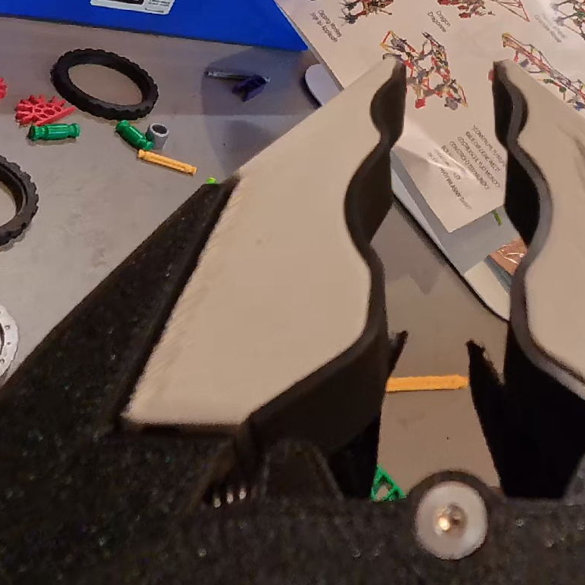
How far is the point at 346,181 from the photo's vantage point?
0.313 ft

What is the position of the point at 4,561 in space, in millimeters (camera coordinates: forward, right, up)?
(68, -22, -21)

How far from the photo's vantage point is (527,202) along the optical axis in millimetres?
96

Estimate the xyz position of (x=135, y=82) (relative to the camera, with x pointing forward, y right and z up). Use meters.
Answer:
(0.326, -0.078, 0.110)

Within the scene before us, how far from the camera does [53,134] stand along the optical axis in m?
0.279

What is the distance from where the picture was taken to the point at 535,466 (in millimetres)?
267

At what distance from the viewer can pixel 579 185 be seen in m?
0.086

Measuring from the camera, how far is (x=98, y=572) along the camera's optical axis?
0.200 feet

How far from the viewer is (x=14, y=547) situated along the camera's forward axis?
6.8 centimetres

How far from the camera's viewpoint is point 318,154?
0.101 metres

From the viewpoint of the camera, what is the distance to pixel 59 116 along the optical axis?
0.291 meters

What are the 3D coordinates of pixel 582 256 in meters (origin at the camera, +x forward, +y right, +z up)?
(0.077, 0.038, 0.004)
